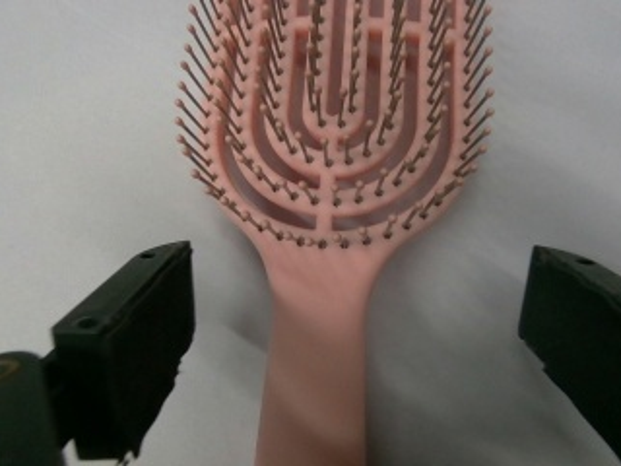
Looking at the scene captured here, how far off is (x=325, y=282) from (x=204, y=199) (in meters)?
0.046

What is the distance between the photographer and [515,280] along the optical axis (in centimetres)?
10.6

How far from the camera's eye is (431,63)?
0.346ft

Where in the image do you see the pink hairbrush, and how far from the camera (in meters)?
(332, 146), 0.102 meters

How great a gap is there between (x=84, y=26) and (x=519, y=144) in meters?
0.130

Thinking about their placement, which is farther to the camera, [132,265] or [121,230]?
[121,230]

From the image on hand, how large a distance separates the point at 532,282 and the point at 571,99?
0.190ft

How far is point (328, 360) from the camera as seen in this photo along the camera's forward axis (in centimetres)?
8.8

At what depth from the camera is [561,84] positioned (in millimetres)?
111

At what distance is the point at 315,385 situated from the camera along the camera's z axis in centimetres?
8.8

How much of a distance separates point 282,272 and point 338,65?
5.5cm

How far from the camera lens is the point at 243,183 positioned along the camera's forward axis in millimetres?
103

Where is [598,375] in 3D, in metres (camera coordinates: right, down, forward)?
(0.047, 0.023, 0.068)

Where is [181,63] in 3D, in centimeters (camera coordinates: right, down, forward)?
(-3.7, -4.9, 12.2)

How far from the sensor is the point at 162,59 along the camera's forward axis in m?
0.123

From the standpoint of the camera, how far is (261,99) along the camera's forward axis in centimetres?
10.7

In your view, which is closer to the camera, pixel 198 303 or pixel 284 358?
pixel 284 358

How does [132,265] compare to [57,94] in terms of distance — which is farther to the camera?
[57,94]
